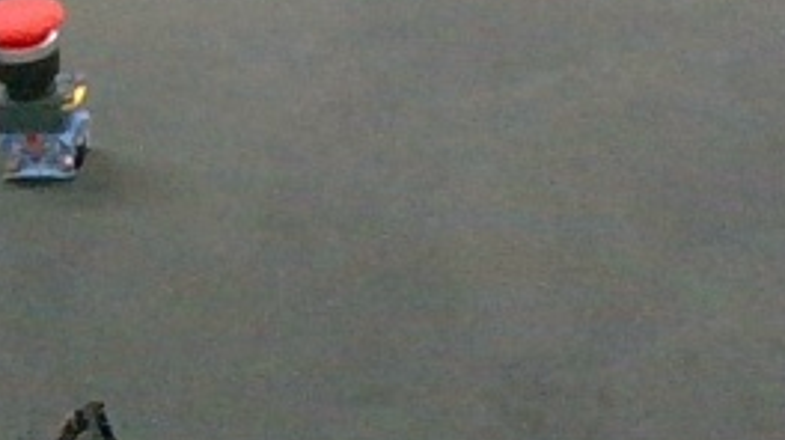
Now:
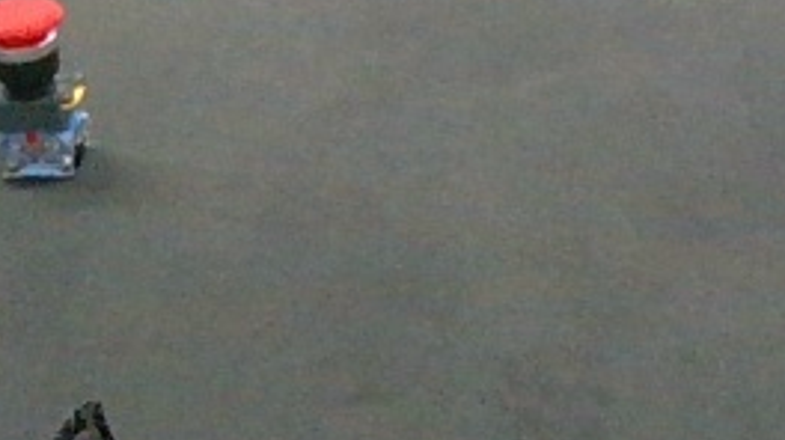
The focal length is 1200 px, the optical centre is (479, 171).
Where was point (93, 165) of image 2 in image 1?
[94, 166]
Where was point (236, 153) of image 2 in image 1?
[237, 153]
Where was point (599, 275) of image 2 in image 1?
[601, 276]
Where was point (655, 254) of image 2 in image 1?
[657, 255]
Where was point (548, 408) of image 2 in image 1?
[550, 410]
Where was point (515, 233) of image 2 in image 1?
[517, 234]
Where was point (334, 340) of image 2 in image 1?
[336, 341]
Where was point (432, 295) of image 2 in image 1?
[434, 296]
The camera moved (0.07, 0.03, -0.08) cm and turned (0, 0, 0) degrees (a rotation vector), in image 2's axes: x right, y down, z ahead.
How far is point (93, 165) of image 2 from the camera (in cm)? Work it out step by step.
Same point in image 1: (94, 166)
Lens distortion: small
Without the rotation = (94, 166) rotated by (0, 0, 0) degrees = (94, 166)
Shift in x = 94 - 93 = 1 px, too small to triangulate
Depth ≈ 55.8 cm
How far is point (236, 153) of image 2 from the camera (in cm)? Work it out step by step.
Same point in image 1: (237, 153)
Lens distortion: small
Without the rotation = (237, 153) rotated by (0, 0, 0) degrees = (237, 153)
Shift in x = 237 - 236 = 1 px, too small to triangulate
Depth ≈ 57.2 cm
